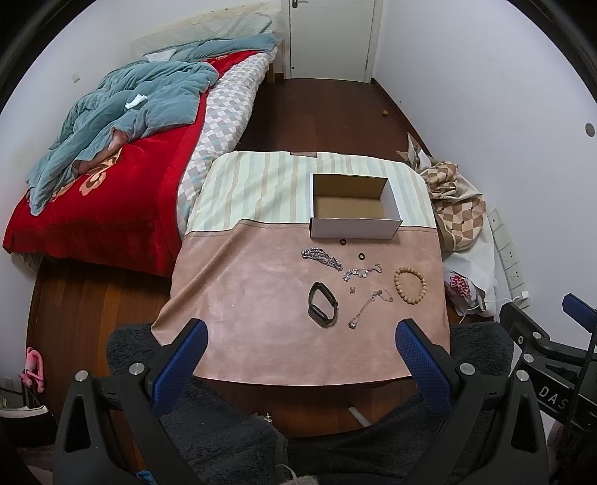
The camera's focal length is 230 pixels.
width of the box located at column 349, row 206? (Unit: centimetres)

About 19.0 cm across.

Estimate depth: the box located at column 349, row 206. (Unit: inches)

Roughly 19.9 in.

